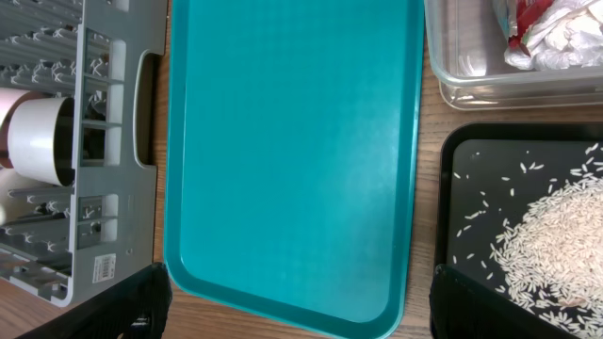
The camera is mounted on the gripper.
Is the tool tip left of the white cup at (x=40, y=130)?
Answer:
nope
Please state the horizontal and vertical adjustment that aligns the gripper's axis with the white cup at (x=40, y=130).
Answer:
29.9 cm to the left, 3.4 cm down
